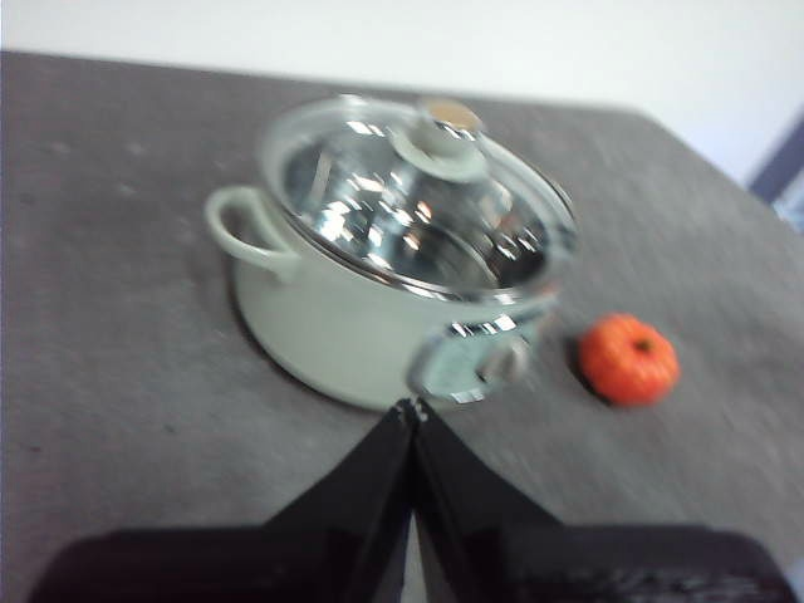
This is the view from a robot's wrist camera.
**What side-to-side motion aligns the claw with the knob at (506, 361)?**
Right 0.06 m

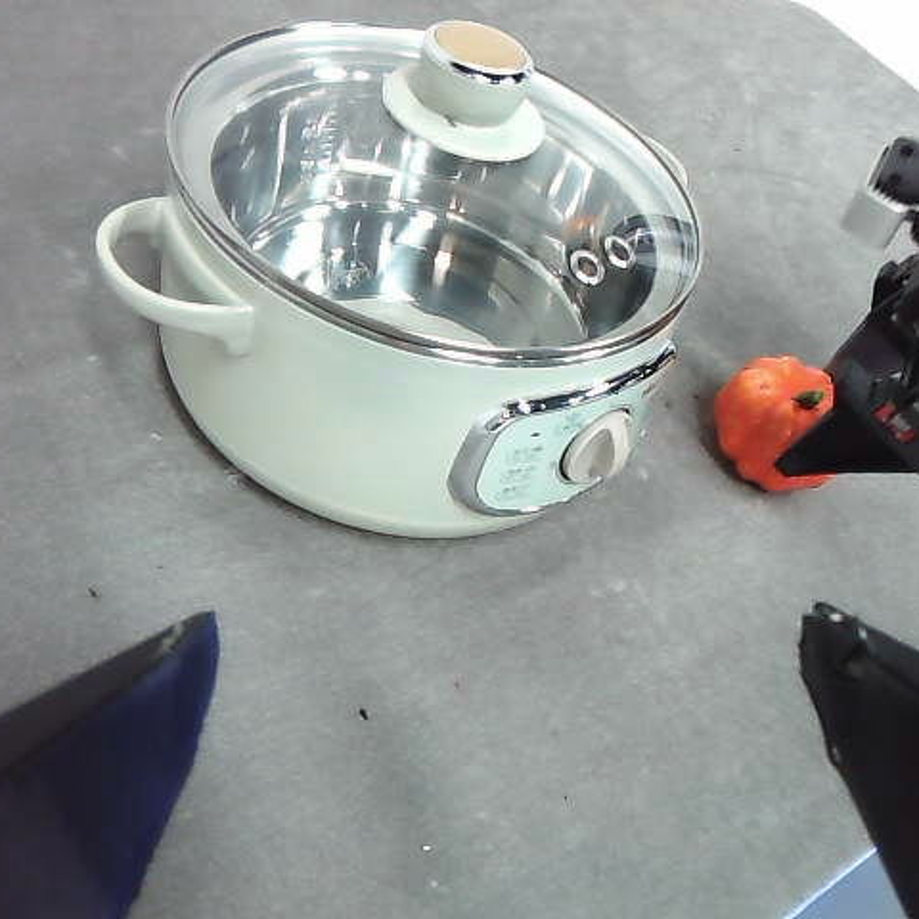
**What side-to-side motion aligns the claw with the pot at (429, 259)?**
Left 0.05 m

